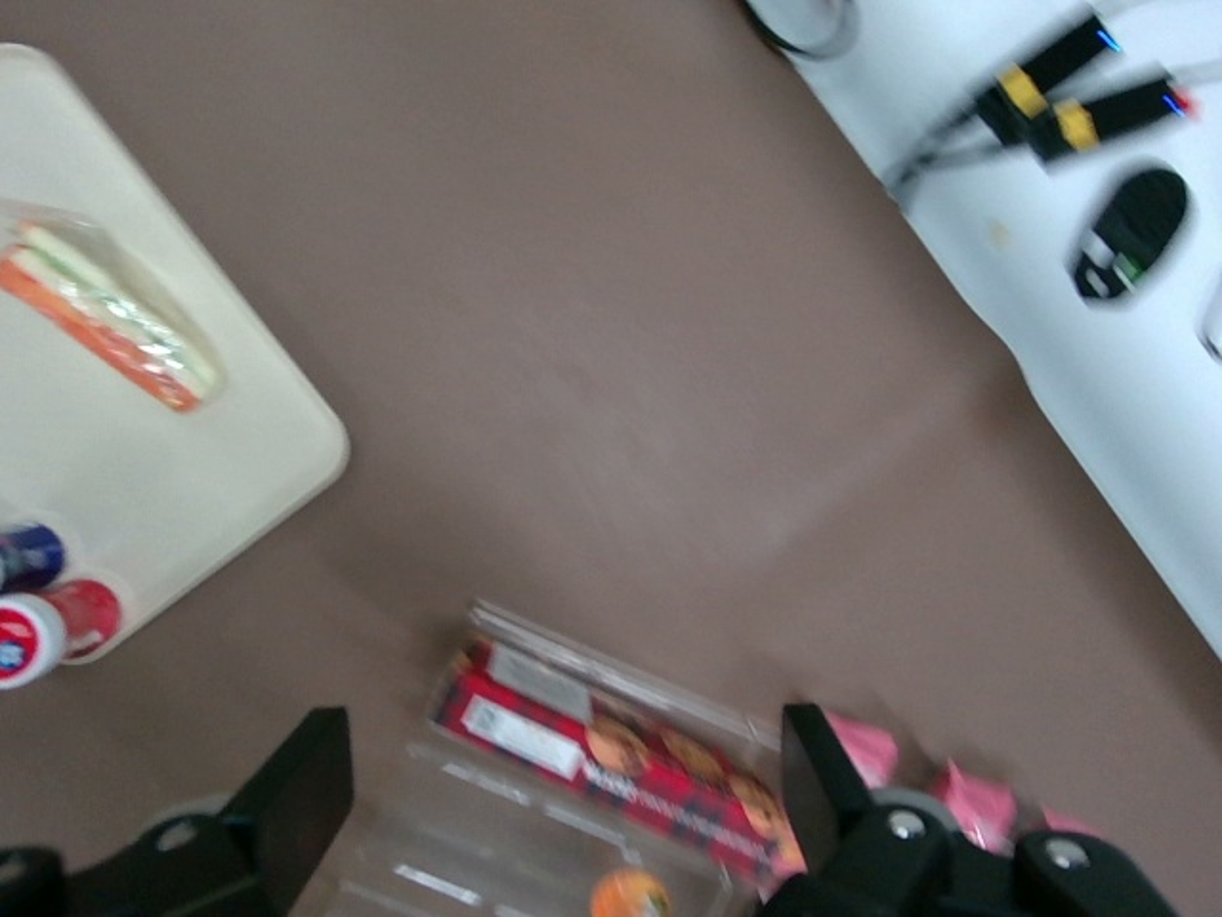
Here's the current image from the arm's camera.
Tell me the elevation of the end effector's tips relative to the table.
41.1 centimetres
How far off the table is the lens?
56.6 centimetres
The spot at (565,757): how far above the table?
11.2 centimetres
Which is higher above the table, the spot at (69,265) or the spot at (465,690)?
the spot at (465,690)
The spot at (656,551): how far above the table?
0.0 centimetres
